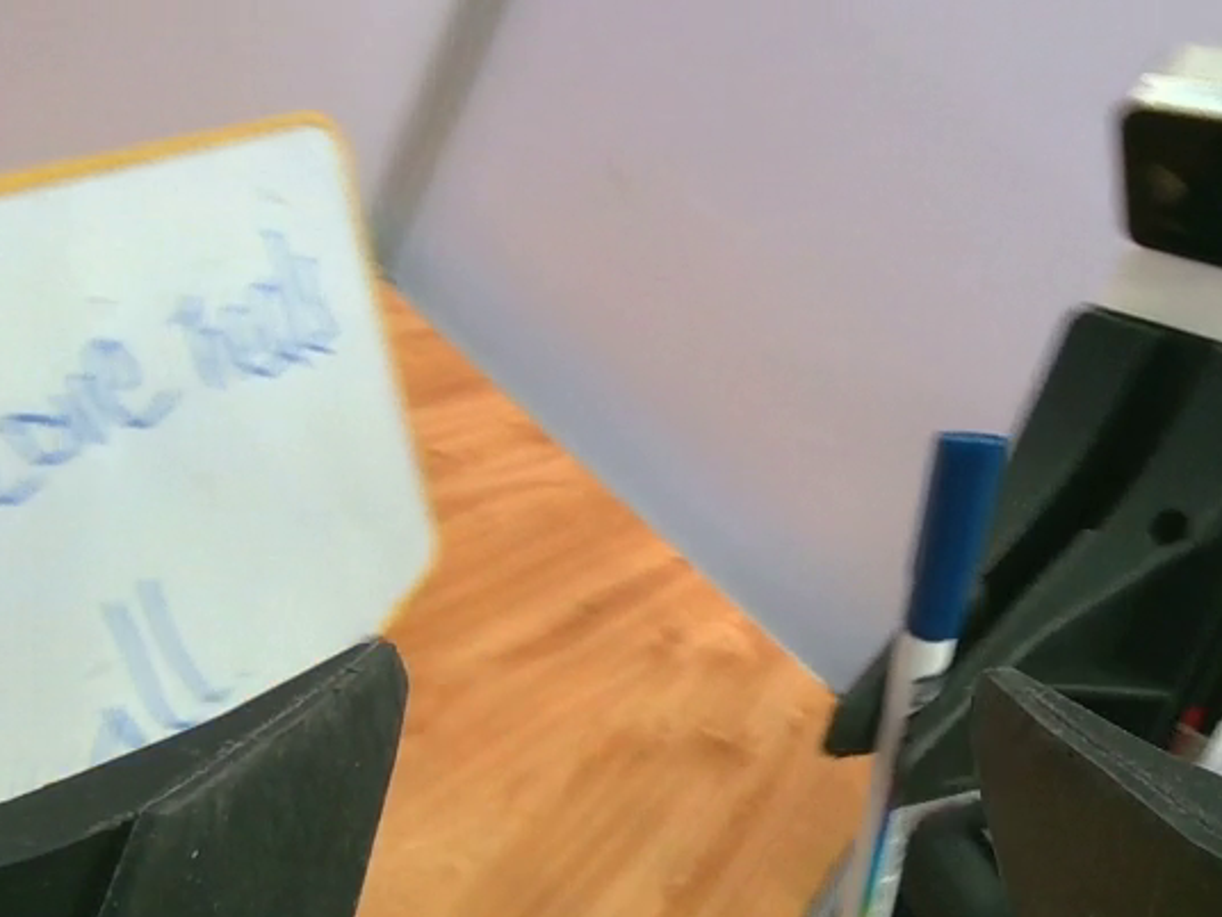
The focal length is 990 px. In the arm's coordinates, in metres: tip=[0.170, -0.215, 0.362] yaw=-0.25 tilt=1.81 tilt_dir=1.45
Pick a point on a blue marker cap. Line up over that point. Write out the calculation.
Blue marker cap: at (970, 455)
Where the gripper would land: below the image
Error right in the image ≈ 0.033 m
Error up in the image ≈ 0.036 m
Image right, in the arm's axes = (cos(yaw), sin(yaw)) = (cos(-0.25), sin(-0.25)) = (0.969, -0.247)
Image up, in the arm's axes = (-sin(yaw), cos(yaw)) = (0.247, 0.969)
Move = error right · image right + error up · image up = 0.033 · (0.969, -0.247) + 0.036 · (0.247, 0.969) = (0.041, 0.027) m
New position = tip + move = (0.170, -0.215) + (0.041, 0.027) = (0.211, -0.188) m
Distance to move = √(0.041² + 0.027²) = 0.049 m
Lined up to begin with (within 0.02 m)? 0.049 ≥ 0.02, so no
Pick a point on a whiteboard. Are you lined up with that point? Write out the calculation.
Whiteboard: at (49, 370)
Where the gripper would land: below the image
Error right in the image ≈ -0.182 m
Error up in the image ≈ 0.206 m
Image right, in the arm's axes = (cos(yaw), sin(yaw)) = (cos(-0.25), sin(-0.25)) = (0.969, -0.247)
Image up, in the arm's axes = (-sin(yaw), cos(yaw)) = (0.247, 0.969)
Move = error right · image right + error up · image up = -0.182 · (0.969, -0.247) + 0.206 · (0.247, 0.969) = (-0.125, 0.245) m
New position = tip + move = (0.170, -0.215) + (-0.125, 0.245) = (0.045, 0.030) m
Distance to move = √((-0.125)² + 0.245²) = 0.275 m
Lined up (within 0.02 m)? 0.275 ≥ 0.02, so no
